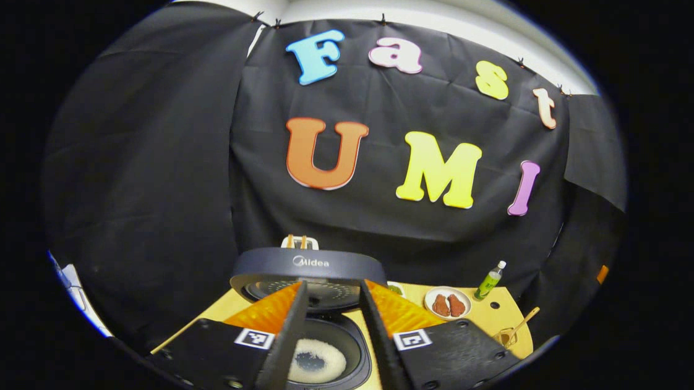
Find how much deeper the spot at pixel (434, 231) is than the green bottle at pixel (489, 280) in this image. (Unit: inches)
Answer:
Around 9.3 inches deeper.
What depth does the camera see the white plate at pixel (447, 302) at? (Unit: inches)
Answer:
It's about 20.3 inches away.
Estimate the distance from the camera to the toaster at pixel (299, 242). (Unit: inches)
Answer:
Roughly 23.7 inches.
